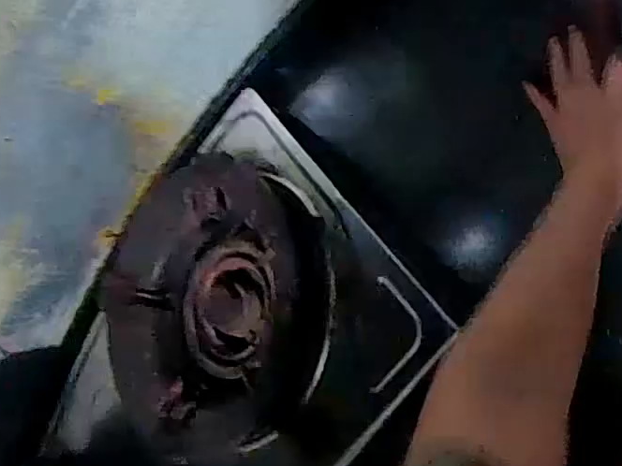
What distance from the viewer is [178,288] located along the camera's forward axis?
0.532 metres

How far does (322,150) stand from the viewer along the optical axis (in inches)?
23.57

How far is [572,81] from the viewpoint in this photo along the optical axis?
1.446 ft

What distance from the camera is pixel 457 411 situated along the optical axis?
10.32 inches

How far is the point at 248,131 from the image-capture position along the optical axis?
0.519 metres

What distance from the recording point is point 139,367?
52.1cm

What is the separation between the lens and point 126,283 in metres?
0.568

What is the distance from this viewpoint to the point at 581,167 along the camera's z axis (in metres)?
0.389
